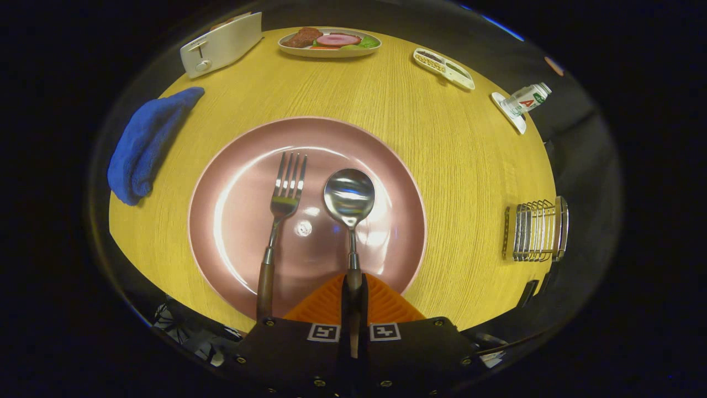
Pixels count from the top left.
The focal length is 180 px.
Q1. distance between the fork near (283,204) and the point at (285,214)? (Unit: meters) Number only. If it isn't there, say "N/A".
A1. 0.010

Q2. Tell me how far into the scene the plate near (232,165) sits, measured from the camera. (Unit: meters) Number only. If it isn't there, say "N/A".
A2. 0.129

Q3. Estimate the camera's range to the table near (442,155). (Unit: meters) Number only. If it isn't there, say "N/A".
A3. 0.203

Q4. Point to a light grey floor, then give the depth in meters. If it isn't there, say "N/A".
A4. N/A

Q5. Tell me the distance from the viewpoint to the point at (364,81). (Unit: meters) Number only.
A5. 0.203

